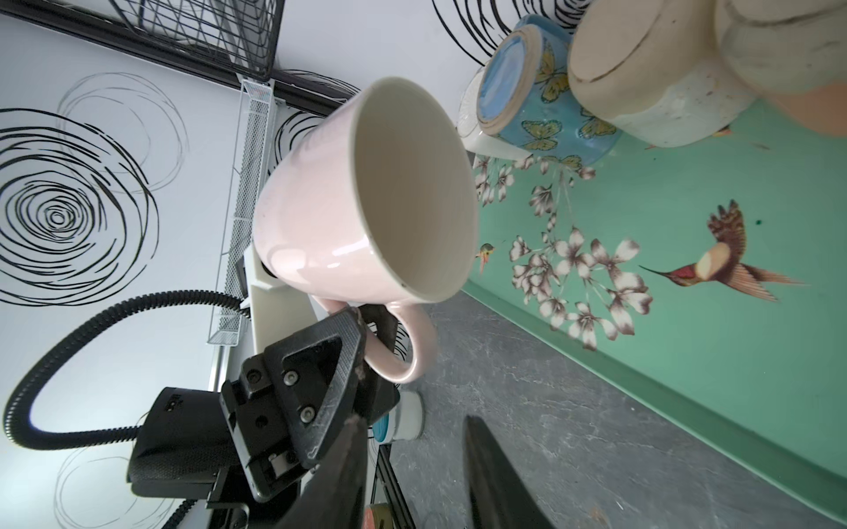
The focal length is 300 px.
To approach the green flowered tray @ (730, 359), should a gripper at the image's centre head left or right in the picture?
right

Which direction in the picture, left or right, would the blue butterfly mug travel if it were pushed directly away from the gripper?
right

